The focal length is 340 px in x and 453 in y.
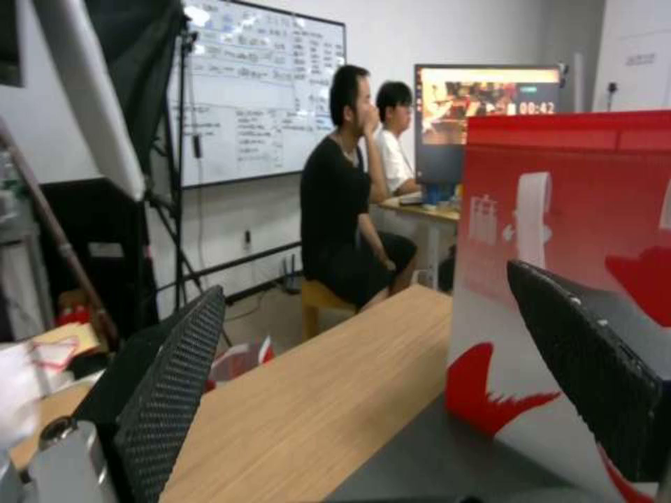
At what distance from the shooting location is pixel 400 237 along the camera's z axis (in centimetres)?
200.1

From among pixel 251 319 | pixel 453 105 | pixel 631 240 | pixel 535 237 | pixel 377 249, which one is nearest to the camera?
pixel 631 240

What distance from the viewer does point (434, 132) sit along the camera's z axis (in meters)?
1.388

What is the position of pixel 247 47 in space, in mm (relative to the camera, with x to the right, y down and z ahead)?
(-584, -1055, 2283)

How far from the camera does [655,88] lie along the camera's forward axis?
170.60 inches

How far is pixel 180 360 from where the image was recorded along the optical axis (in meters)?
0.092

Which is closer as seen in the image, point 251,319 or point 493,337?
point 493,337

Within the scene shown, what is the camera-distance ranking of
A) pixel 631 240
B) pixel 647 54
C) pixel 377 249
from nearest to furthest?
pixel 631 240 → pixel 377 249 → pixel 647 54

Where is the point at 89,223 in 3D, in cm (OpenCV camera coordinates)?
(-145.8, -14.7, 201.0)

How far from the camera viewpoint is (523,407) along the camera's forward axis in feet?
1.268

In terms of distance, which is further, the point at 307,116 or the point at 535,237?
the point at 307,116

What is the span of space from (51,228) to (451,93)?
2069mm

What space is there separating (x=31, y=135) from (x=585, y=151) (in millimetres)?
2517

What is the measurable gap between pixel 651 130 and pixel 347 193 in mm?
1470

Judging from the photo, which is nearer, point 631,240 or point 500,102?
point 631,240

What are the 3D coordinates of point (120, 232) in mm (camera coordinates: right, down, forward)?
(-1268, -103, 2011)

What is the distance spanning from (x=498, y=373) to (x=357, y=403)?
190 millimetres

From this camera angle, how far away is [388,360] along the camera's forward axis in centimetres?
57.2

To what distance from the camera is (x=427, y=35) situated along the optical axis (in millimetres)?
3692

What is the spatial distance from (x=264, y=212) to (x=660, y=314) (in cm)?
267.7

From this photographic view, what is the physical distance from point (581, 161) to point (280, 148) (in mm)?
2408

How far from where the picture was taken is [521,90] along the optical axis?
4.534 feet

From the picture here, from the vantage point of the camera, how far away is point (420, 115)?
1.381m
